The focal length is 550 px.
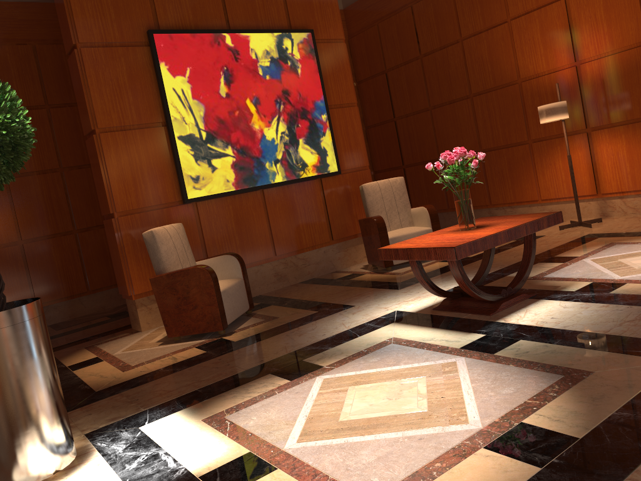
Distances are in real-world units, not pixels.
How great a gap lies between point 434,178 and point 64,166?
533cm

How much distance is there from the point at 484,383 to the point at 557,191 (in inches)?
204

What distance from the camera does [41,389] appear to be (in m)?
2.53

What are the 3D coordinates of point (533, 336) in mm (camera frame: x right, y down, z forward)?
(1191, 657, 3100)

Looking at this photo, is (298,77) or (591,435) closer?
(591,435)

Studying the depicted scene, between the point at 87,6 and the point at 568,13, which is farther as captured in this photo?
the point at 568,13

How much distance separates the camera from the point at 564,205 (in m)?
7.13

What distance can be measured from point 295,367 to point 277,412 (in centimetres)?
63

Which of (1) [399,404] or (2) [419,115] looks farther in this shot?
(2) [419,115]

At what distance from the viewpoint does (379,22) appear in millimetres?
9107

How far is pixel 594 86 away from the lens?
6.47 m

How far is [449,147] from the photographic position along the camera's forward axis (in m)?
8.41

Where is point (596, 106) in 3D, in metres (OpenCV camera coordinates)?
(3.24, -1.31, 6.50)

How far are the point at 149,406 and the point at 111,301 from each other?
4463 mm

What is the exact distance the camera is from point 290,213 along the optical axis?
20.7 ft

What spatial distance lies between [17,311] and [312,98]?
4578 millimetres

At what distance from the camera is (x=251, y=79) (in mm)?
6049

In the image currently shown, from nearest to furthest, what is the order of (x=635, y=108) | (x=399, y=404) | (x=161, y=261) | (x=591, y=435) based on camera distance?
(x=591, y=435) → (x=399, y=404) → (x=161, y=261) → (x=635, y=108)

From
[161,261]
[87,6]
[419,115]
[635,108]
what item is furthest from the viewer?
[419,115]

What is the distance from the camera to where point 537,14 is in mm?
6862

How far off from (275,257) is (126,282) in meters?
1.62

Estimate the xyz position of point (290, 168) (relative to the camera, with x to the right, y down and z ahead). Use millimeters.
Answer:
(-336, -559, 6267)

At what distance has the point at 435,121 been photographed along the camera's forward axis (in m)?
8.51
